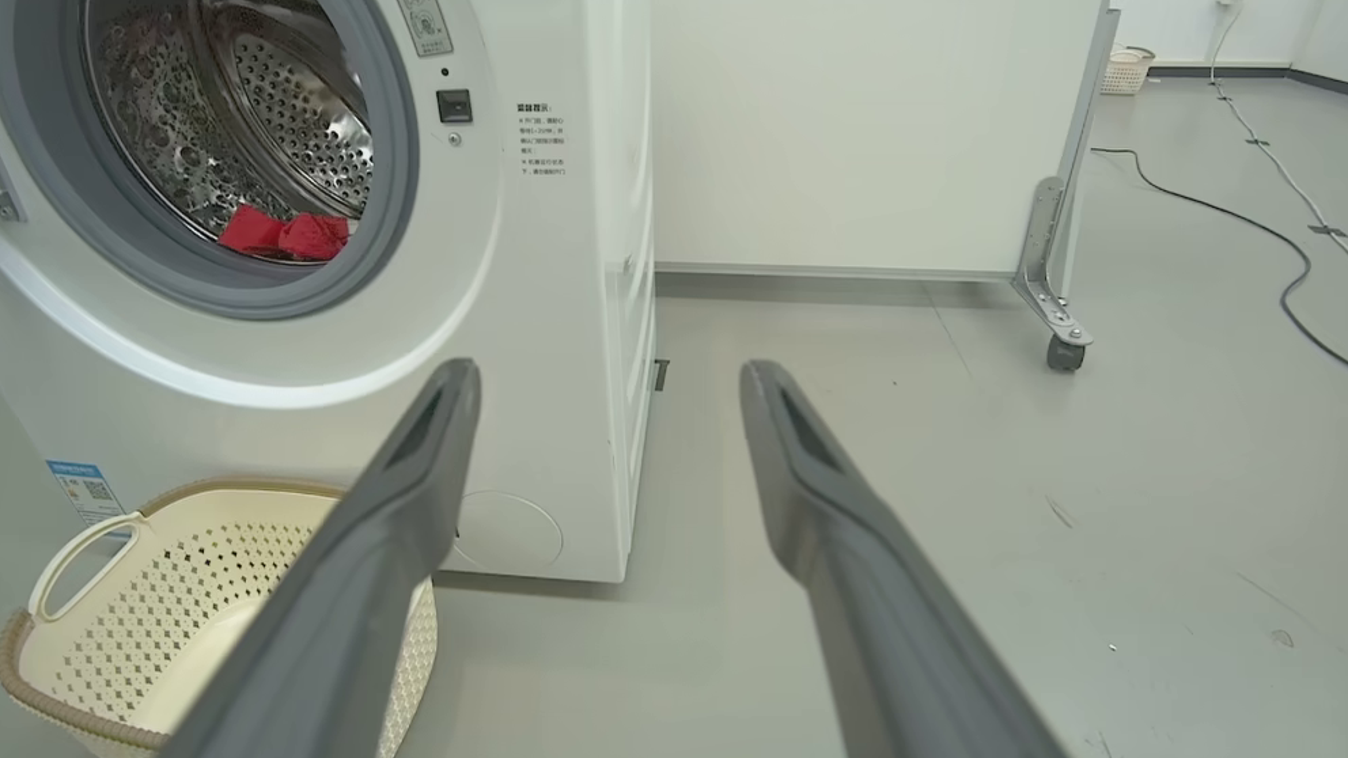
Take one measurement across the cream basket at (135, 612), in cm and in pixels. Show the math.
Real size ≈ 21.0 cm
Edges: (57, 723), (230, 479)
Apparent size = √((230 - 57)² + (723 - 479)²) = 299 px
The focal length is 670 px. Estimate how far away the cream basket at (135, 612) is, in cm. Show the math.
Distance = focal length × real size / apparent size = 670 × 21.0 / 299 = 47.1 cm
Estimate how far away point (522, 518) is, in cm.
55.7
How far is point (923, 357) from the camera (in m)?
0.916
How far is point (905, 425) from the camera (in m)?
0.793
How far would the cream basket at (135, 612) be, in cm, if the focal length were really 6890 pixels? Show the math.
Distance = focal length × real size / apparent size = 6890 × 21.0 / 299 = 483.9 cm
